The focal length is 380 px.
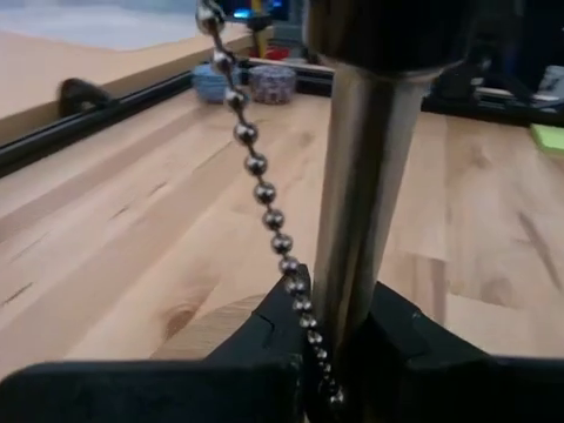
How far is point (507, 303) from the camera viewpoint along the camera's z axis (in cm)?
21.7

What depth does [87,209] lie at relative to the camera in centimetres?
26.8

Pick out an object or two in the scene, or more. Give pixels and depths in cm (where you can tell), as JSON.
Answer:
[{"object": "bead chain", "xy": [264, 201]}, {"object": "metal stem", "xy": [354, 270], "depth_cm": 6.5}]

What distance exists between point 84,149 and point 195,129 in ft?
0.341

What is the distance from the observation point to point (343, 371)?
0.076m

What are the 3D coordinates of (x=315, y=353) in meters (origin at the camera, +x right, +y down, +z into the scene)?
(0.006, 0.027, 0.071)

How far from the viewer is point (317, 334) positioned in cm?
7.1

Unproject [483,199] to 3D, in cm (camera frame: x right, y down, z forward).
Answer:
(16.6, -1.0, 30.8)

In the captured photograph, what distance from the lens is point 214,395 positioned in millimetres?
34

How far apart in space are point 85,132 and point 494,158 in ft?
1.334

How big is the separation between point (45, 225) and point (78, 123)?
0.509 feet

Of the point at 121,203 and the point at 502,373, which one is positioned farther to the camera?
the point at 121,203

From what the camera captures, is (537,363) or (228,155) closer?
(537,363)

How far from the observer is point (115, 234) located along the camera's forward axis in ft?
0.812

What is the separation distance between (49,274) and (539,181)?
0.388m

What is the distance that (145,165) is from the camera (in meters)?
0.320

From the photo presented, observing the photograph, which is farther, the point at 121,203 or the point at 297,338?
the point at 121,203

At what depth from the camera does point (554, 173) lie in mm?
351
